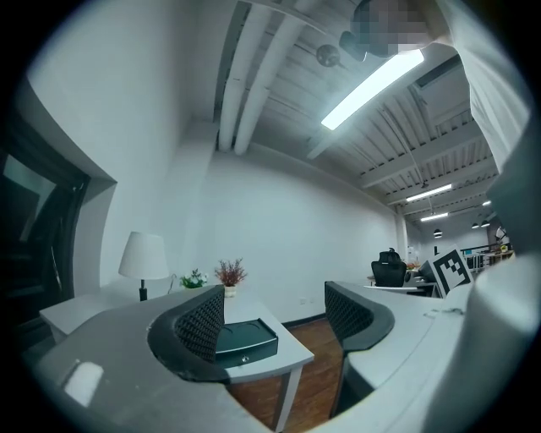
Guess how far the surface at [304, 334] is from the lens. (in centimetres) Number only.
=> 129.0
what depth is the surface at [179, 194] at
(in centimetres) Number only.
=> 109.0
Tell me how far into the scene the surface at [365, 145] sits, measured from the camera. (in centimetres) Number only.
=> 173.7
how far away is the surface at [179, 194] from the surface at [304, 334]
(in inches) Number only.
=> 87.1
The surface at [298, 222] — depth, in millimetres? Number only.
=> 1778
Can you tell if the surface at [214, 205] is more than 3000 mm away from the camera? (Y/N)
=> N
